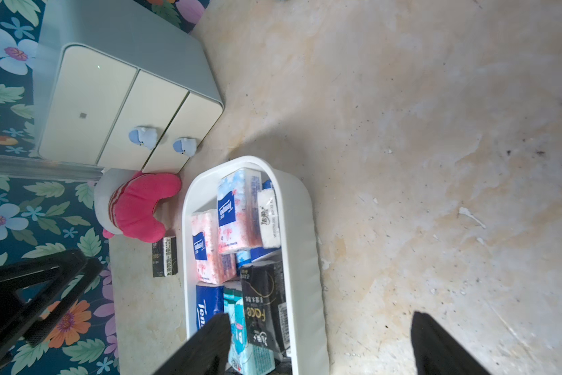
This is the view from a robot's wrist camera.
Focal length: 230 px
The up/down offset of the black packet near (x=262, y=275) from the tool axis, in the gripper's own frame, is 4.7 centimetres down.
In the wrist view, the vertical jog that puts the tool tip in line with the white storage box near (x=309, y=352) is 11.0 centimetres down.
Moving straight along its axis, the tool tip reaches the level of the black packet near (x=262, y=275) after 7.5 centimetres.
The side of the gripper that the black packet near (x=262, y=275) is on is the left.
